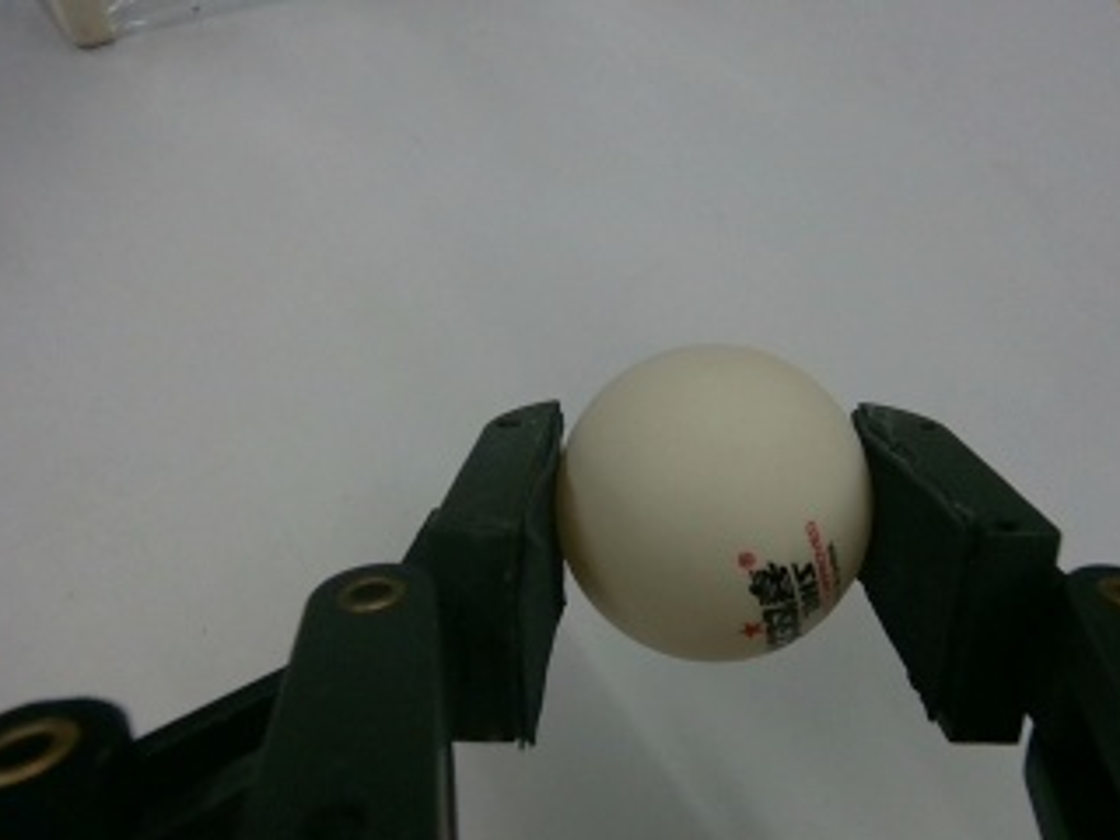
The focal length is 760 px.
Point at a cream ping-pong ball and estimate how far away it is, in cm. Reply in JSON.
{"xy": [712, 502], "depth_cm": 6.8}
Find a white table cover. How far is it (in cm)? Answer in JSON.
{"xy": [260, 264], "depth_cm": 19.1}
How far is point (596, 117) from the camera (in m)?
0.237
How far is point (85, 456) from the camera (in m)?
0.161
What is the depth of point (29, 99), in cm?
20.5
